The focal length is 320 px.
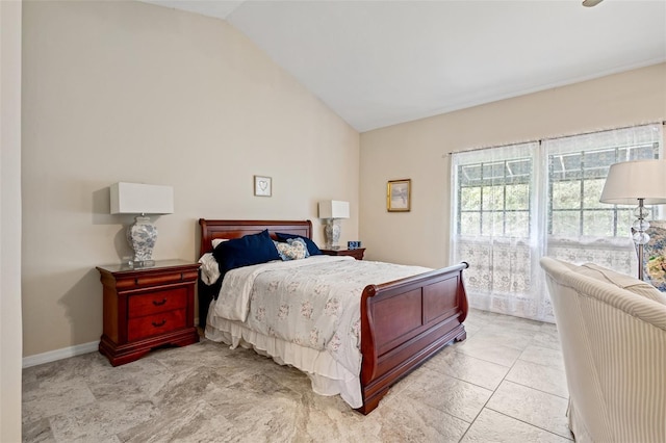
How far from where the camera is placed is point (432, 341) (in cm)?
267

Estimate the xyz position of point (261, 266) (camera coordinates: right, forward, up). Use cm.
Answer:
(-67, 300, -43)

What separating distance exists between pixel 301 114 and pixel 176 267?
279 centimetres

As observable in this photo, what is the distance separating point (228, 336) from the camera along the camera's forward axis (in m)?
3.03

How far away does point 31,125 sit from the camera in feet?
8.27

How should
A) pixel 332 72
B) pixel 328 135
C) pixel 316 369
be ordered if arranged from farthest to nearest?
pixel 328 135, pixel 332 72, pixel 316 369

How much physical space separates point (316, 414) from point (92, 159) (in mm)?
2810

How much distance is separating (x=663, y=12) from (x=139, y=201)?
4.68 m

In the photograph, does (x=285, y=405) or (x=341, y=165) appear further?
(x=341, y=165)

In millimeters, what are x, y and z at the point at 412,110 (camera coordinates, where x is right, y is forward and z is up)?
(1166, 4641, 1623)

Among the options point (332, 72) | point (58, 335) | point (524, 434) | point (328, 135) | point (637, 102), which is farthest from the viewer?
point (328, 135)

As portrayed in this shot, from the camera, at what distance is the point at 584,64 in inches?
128

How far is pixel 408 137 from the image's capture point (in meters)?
4.90

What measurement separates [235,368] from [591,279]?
7.78 ft

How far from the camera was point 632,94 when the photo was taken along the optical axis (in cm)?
320

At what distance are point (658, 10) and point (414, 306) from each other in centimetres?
315

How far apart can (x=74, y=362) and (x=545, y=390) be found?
3.63 metres

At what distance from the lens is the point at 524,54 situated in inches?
128

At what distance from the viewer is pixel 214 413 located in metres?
1.91

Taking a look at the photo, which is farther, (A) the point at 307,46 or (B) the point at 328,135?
(B) the point at 328,135

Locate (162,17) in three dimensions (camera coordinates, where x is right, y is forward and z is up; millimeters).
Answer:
(-1730, 3221, 2079)

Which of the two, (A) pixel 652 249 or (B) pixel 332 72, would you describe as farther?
(B) pixel 332 72

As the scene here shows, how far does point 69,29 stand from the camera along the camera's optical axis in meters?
2.69
